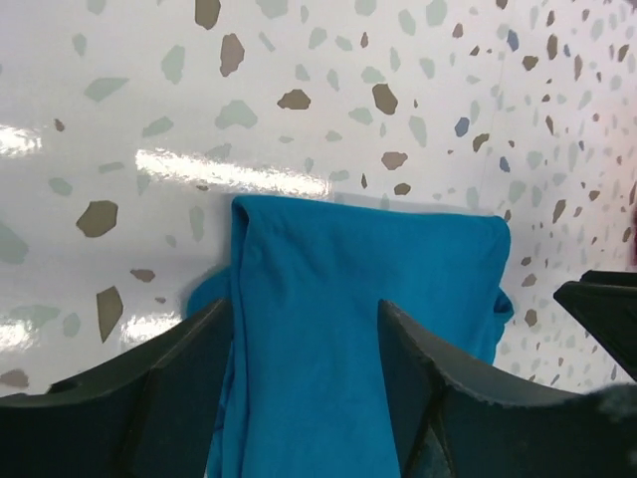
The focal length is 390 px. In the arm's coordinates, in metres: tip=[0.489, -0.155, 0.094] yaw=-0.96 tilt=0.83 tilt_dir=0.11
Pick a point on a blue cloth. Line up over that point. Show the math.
Blue cloth: at (304, 413)
Where the gripper would land: (249, 272)
Error right in the image: about 0.033 m
Error up in the image: about -0.091 m
Image right, in the arm's axes = (cos(yaw), sin(yaw)) = (cos(-0.96), sin(-0.96)) = (0.574, -0.819)
Image up, in the arm's axes = (-sin(yaw), cos(yaw)) = (0.819, 0.574)
Move = error right * image right + error up * image up = 0.033 * (0.574, -0.819) + (-0.091) * (0.819, 0.574) = (-0.056, -0.079) m
New position = tip + move = (0.489, -0.155) + (-0.056, -0.079) = (0.433, -0.234) m
Distance to move = sqrt((-0.056)^2 + (-0.079)^2) = 0.097 m
Lined up already (within 0.02 m)? 0.097 >= 0.02, so no
